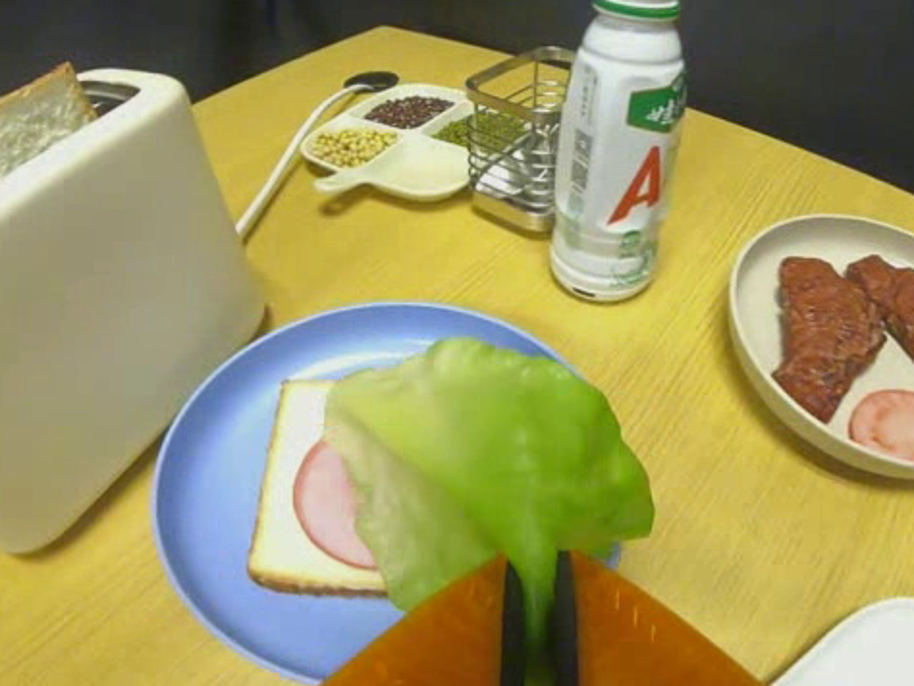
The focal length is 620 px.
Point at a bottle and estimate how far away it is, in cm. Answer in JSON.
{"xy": [616, 145], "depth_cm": 31.7}
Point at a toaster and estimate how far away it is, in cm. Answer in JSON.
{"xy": [58, 390], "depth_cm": 22.3}
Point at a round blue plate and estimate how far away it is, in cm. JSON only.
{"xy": [299, 636], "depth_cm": 21.6}
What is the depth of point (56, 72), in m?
0.204
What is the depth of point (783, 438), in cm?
31.4
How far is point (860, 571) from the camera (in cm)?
25.1
